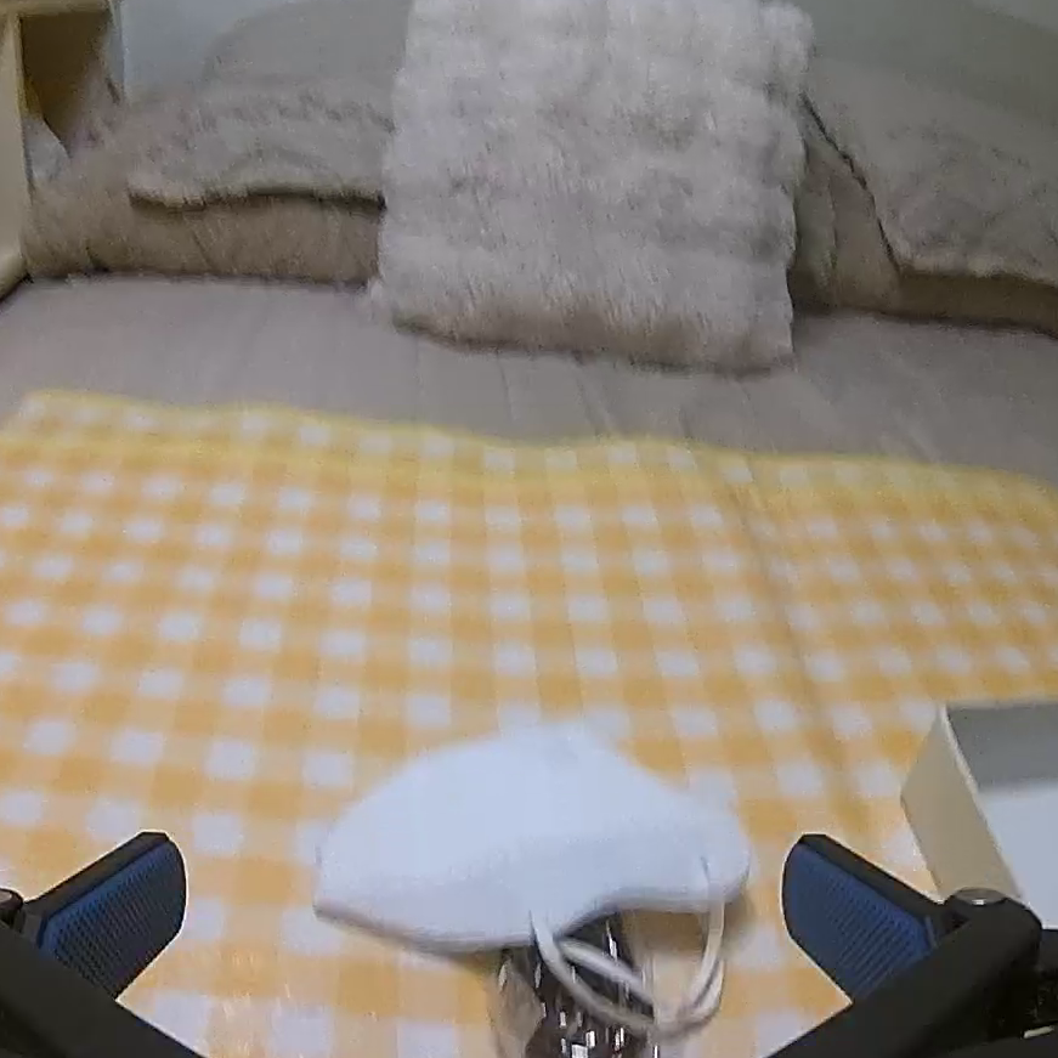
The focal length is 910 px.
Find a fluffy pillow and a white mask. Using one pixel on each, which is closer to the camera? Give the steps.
Fluffy pillow: at (982, 190), depth: about 79.7 cm
White mask: at (496, 843), depth: about 30.3 cm
Compare the depths: 30.3 < 79.7
Closer: white mask
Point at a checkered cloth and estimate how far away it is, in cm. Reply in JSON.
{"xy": [105, 623], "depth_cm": 39.6}
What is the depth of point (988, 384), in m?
0.75
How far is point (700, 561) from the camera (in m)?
0.48
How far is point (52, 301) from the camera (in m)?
0.72
